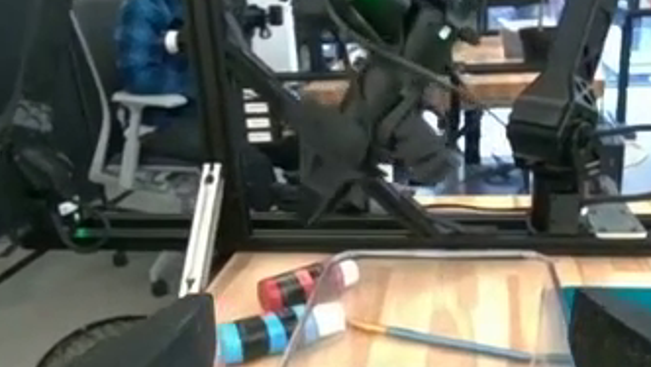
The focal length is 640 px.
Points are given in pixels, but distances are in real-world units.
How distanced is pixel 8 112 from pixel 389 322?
51.7cm

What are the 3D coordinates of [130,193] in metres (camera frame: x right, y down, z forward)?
(-0.735, 0.040, 2.445)

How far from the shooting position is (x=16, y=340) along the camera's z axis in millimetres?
2203

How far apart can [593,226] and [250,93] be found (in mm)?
393

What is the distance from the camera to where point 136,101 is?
2195mm

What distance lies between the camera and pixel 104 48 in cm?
235.2

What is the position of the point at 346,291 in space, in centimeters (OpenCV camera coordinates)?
(1.6, 8.2, 48.0)

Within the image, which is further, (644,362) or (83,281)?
(83,281)

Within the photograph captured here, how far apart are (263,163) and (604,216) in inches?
15.11

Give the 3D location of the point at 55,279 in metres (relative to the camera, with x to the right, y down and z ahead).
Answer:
(-1.107, 0.397, 2.647)

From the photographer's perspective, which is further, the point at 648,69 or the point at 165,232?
the point at 648,69

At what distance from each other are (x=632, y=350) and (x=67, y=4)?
31.48 inches

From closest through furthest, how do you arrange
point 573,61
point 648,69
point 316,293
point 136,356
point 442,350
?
point 136,356, point 316,293, point 442,350, point 573,61, point 648,69

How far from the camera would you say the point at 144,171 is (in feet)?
7.843

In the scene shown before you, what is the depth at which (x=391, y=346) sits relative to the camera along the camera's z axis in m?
0.526

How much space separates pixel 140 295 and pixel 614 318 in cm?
250.5

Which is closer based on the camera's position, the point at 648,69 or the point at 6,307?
the point at 6,307

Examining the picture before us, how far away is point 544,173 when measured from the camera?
65.1 cm

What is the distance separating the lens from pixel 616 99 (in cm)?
402.1

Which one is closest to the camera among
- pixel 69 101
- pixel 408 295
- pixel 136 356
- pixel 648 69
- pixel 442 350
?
pixel 136 356

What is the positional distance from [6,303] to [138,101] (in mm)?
988

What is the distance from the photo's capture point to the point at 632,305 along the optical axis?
0.095 metres

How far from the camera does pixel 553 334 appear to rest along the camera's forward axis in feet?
1.248
